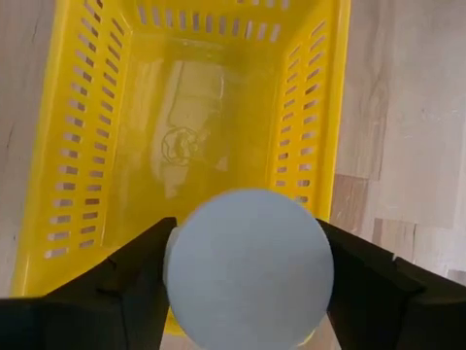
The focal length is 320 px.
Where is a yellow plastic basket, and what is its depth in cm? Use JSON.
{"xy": [189, 111], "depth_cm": 17.7}
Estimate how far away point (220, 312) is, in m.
0.08
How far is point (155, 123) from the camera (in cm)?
17.6
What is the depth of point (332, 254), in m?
0.08
